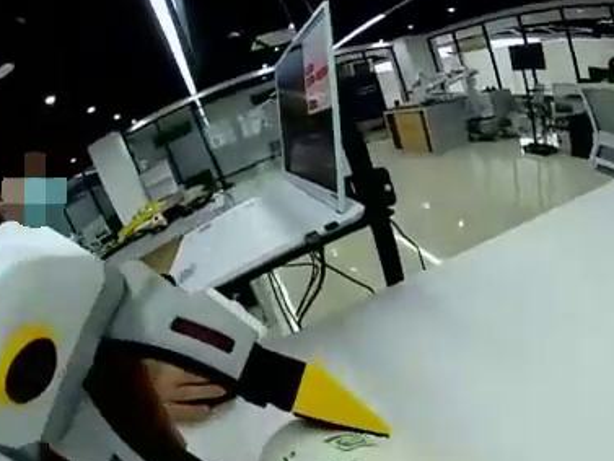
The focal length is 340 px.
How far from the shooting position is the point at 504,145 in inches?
161.63

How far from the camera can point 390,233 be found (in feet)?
1.847

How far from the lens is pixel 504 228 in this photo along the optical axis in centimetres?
204.6

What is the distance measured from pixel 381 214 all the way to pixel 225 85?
19.318 feet

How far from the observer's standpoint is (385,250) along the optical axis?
0.574 metres

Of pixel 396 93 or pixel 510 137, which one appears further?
pixel 396 93

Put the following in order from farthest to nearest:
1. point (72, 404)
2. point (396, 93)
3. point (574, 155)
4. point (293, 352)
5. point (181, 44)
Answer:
point (396, 93) > point (181, 44) > point (574, 155) > point (293, 352) > point (72, 404)

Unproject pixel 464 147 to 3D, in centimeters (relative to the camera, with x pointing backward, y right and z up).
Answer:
(-442.2, 217.5, 127.8)

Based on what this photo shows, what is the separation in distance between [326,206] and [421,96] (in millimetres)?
4822

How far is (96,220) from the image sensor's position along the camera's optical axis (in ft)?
16.804

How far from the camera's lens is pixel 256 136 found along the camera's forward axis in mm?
6005

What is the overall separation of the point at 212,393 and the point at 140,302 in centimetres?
31.9

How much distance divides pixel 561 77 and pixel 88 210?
7.489 m

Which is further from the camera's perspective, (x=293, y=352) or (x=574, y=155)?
(x=574, y=155)

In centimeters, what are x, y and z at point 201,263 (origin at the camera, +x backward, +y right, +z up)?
(-45.2, -14.4, -4.0)

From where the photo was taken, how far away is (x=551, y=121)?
3628 millimetres

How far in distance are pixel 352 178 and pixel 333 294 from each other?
153.9cm

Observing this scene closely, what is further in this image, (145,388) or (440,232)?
(440,232)

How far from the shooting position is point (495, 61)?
4245 millimetres

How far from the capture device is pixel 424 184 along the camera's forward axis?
335.3 cm

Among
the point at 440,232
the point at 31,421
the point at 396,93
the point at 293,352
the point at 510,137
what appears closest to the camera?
the point at 31,421

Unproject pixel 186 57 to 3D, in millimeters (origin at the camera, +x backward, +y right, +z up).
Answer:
(-4243, -1662, 2545)

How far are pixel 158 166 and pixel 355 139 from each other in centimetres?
570.3
